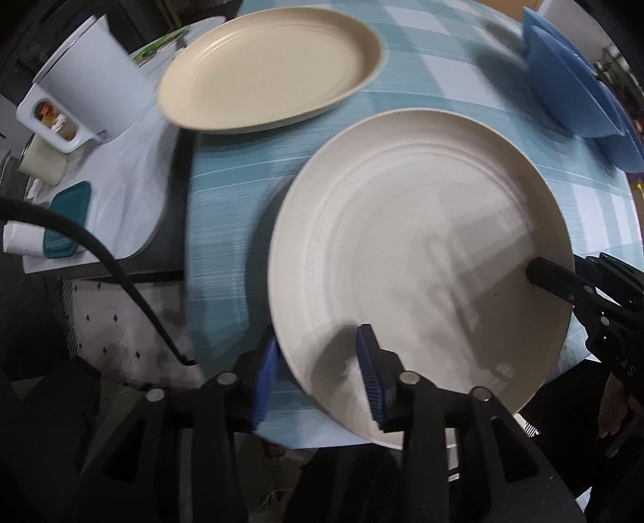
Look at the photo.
Question: What is the distance between the camera and point x=384, y=235? I need it in m.
Answer: 0.134

Question: how far away is point x=248, y=217 from the camera in this shot
I need it in m.
Answer: 0.147

Question: How far off is point x=304, y=93 from whoever took this picture? I need it in m.
Answer: 0.158

Question: Of point x=528, y=262 and point x=253, y=113, which one is farther from the camera?
Answer: point x=253, y=113

Question: i need the depth for point x=349, y=336
I need it in m.
Answer: 0.126

